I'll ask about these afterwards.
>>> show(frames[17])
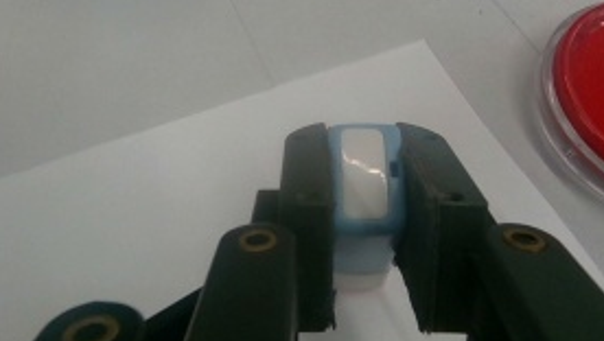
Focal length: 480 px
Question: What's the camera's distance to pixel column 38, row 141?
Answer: 15.0 centimeters

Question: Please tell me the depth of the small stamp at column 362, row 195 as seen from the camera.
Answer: 7.6 centimeters

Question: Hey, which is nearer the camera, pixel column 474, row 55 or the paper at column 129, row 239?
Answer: the paper at column 129, row 239

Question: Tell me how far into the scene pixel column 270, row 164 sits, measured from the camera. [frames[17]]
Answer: 14.5 centimeters

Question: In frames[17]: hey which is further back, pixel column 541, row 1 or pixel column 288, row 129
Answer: pixel column 541, row 1

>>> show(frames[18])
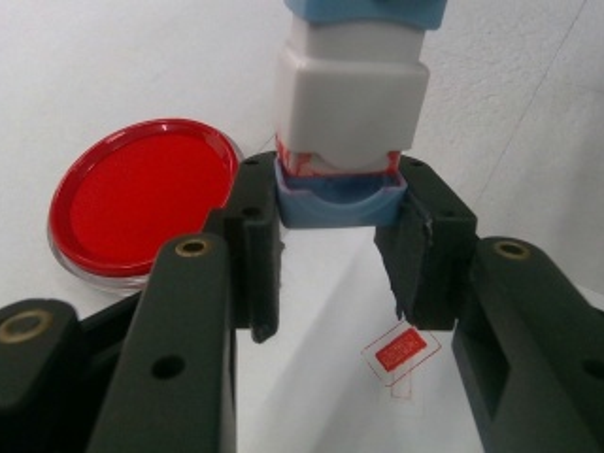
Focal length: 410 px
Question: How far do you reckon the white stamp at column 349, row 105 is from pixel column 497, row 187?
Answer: 10.6 centimeters

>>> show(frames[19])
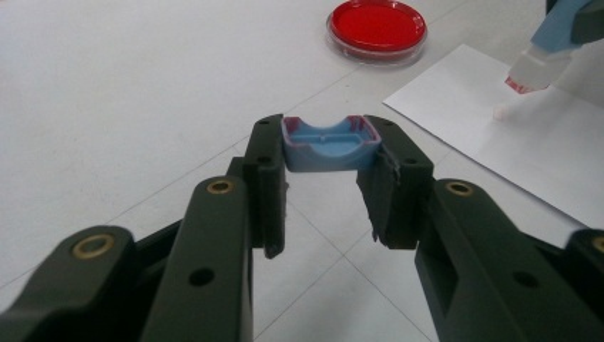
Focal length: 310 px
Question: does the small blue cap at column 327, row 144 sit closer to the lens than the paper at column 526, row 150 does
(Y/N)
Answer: Y

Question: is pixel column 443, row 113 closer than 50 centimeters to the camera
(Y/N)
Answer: Y

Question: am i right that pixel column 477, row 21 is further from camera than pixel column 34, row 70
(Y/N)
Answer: Y

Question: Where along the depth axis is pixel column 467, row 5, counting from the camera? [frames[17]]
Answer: 17.3 centimeters

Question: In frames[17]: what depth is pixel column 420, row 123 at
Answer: 15.1 centimeters

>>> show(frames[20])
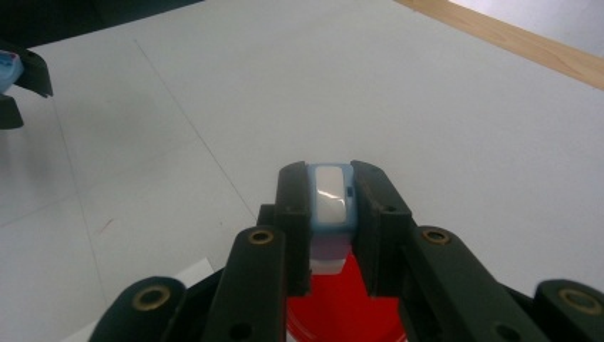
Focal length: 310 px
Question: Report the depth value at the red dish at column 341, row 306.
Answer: 14.7 centimeters

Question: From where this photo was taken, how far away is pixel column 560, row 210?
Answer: 18.9 centimeters

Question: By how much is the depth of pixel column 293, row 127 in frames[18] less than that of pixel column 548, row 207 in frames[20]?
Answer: 11.0 centimeters

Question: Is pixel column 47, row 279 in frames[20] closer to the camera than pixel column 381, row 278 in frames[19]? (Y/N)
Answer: N

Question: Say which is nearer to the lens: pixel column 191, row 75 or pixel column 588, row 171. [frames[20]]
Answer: pixel column 588, row 171

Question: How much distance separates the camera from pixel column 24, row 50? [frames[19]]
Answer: 24.4 centimeters

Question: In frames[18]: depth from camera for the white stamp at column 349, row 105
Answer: 7.7 centimeters

